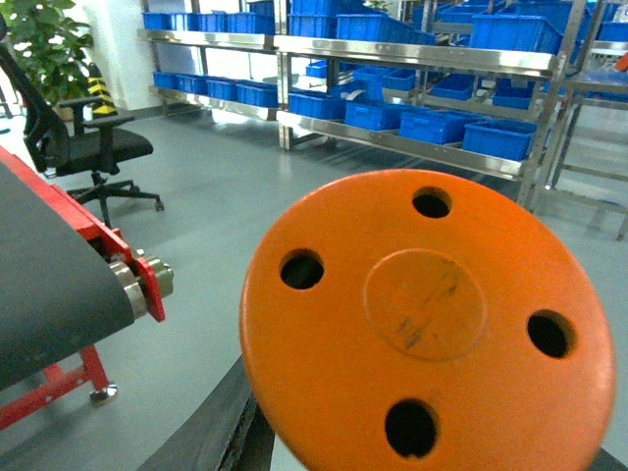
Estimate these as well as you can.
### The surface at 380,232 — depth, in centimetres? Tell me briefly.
The surface at 380,232 is at a depth of 8.1 cm.

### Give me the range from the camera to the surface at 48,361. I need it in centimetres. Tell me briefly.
The surface at 48,361 is at a depth of 45.8 cm.

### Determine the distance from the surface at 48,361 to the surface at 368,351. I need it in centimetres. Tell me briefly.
The 3D distance between the surface at 48,361 and the surface at 368,351 comes to 52.2 cm.

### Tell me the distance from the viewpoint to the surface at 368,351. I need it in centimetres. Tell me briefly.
The surface at 368,351 is at a depth of 7.1 cm.

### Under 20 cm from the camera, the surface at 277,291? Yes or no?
yes

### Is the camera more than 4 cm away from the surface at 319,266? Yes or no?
yes

